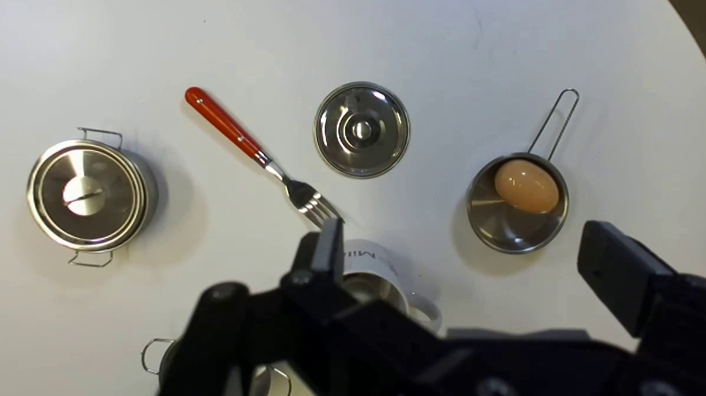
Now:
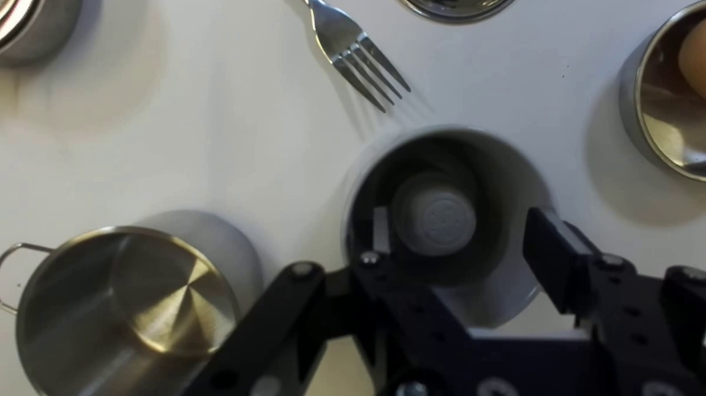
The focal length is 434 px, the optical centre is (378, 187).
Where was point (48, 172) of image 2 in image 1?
[150, 290]
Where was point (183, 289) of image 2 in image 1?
hidden
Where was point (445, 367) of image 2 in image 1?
on the gripper
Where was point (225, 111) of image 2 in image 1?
[244, 244]
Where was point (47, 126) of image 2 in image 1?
[146, 265]
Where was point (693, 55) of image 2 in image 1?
[499, 186]
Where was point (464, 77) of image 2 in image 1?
[377, 207]
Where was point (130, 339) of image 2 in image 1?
hidden
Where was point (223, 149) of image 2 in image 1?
[246, 265]
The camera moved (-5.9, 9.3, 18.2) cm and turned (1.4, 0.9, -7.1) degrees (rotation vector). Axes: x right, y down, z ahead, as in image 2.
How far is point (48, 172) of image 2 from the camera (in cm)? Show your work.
Match in image 1: (150, 290)
Lens distortion: small
Corrected for the turn = (150, 290) rotated by (-1.4, -0.9, 7.1) degrees = (128, 272)
Shift in y = 272 − 172 = 100 px
Pixels from centre = 272 − 187 = 85 px
Depth = (focal length × move down − pixels from centre × move ahead) / shift = (434 × 9.3 − 85 × 18.2) / 100 = (4036.2 − 1547) / 100 = 2489.2 / 100 = 24.9 cm
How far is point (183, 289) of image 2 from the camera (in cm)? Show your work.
Match in image 1: hidden, so can't triangulate
Depth by eye ≈ 25.0 cm
